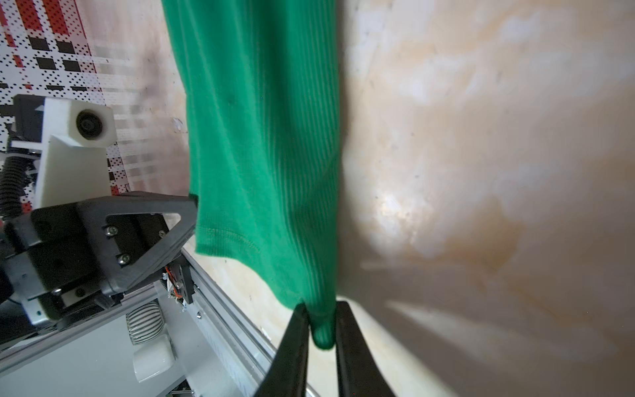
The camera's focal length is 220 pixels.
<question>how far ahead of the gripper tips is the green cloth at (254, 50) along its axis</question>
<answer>approx. 2.5 cm</answer>
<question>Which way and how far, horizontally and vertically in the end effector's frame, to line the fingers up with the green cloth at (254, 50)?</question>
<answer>2.1 cm left; 9.4 cm up</answer>
